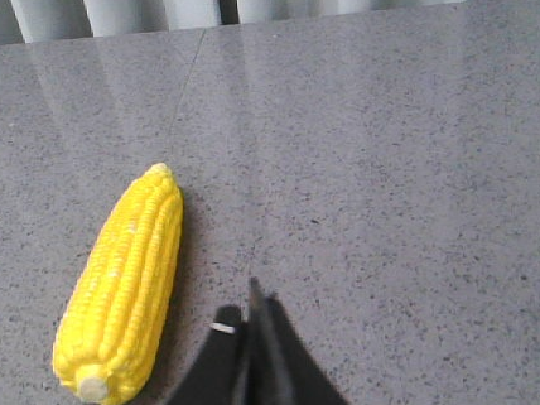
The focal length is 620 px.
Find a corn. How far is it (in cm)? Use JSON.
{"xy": [111, 327], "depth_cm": 28.7}
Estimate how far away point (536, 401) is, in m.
0.281
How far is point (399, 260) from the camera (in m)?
0.365
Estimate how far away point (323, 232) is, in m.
0.395
